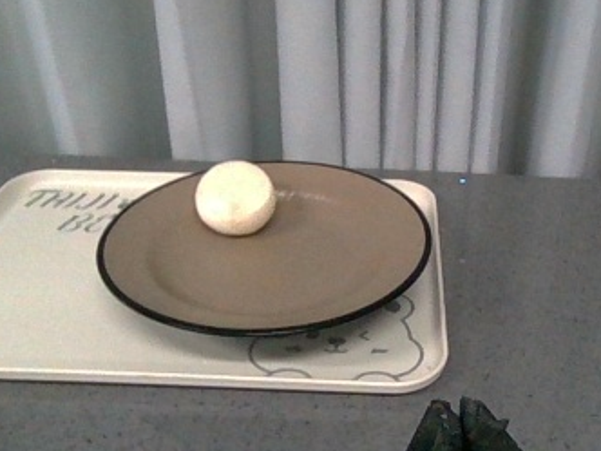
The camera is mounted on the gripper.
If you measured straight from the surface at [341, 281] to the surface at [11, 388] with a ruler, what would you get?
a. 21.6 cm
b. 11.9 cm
a. 21.6 cm

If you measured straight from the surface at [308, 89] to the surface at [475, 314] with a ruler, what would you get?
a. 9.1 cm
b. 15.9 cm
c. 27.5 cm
c. 27.5 cm

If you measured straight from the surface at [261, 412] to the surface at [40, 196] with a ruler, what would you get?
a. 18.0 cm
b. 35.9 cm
b. 35.9 cm

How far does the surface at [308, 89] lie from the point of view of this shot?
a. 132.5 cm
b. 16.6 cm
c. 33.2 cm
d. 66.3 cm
d. 66.3 cm

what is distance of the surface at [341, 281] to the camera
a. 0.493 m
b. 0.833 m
a. 0.493 m

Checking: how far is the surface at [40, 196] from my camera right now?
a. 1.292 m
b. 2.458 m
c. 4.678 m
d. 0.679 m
d. 0.679 m

